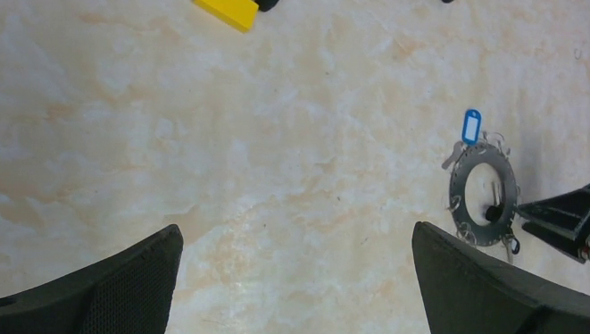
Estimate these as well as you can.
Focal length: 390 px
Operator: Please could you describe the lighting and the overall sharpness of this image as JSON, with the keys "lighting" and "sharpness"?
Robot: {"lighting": "fairly even, with soft bright patches", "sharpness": "slightly soft"}
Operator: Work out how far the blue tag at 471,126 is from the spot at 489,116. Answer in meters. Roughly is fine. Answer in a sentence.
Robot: From the blue tag at 471,126 to the spot at 489,116 it is 0.05 m.
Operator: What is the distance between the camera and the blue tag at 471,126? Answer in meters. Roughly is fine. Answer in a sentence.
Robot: The blue tag at 471,126 sits 0.51 m from the camera.
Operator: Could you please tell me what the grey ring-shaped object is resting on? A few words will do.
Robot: A cream, marble-patterned surface
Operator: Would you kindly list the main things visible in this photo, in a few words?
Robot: Grey ring with small metal parts, blue-framed item, yellow object, black objects, dark gripper fingers
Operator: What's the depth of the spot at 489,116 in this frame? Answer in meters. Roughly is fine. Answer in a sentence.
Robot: The spot at 489,116 is at a depth of 0.53 m.
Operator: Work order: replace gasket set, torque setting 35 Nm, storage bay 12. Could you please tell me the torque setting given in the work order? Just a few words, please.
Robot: 35 Nm
